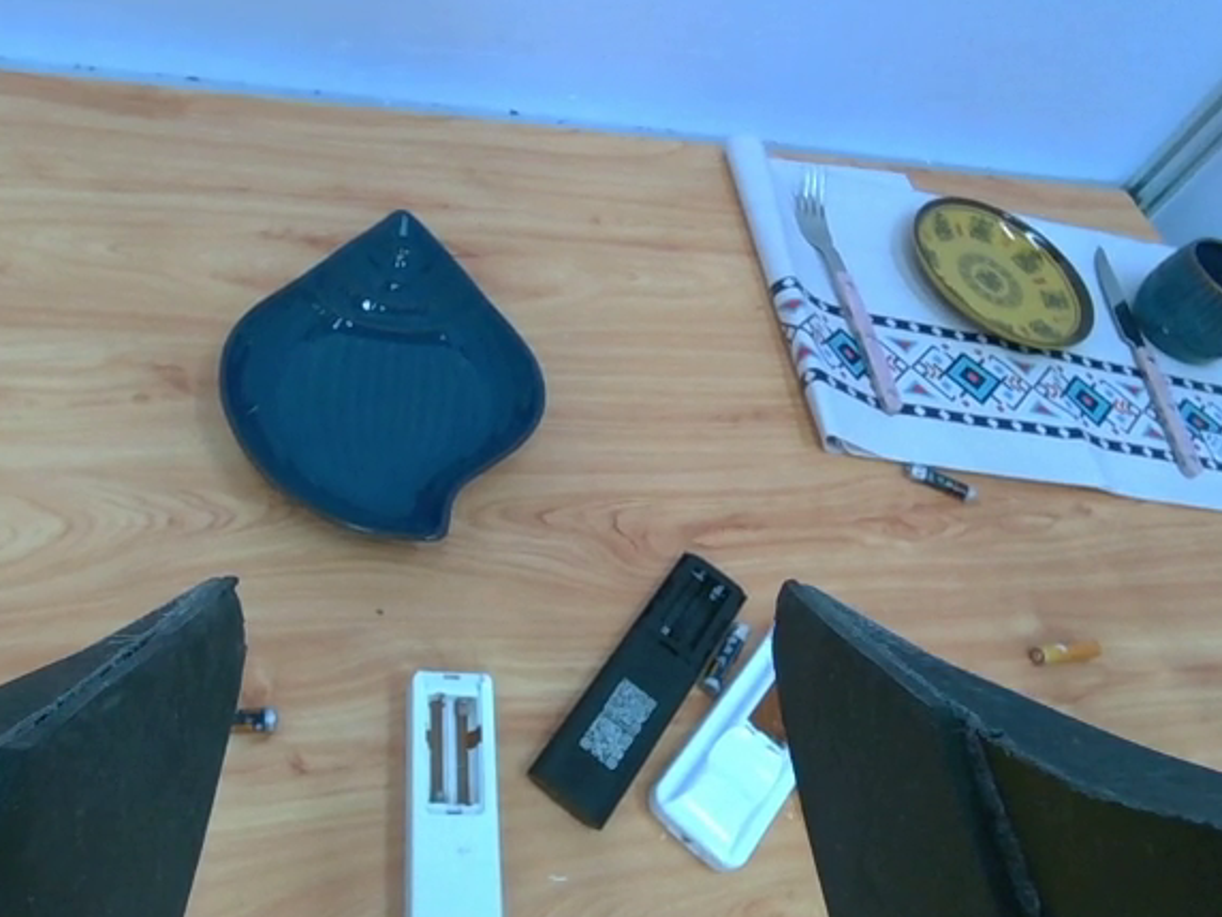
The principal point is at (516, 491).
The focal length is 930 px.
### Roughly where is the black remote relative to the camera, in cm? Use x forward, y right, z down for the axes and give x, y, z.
[40.6, 3.8, 10.9]

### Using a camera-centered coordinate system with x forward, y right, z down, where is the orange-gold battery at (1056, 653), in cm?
[50.9, 30.0, 8.9]

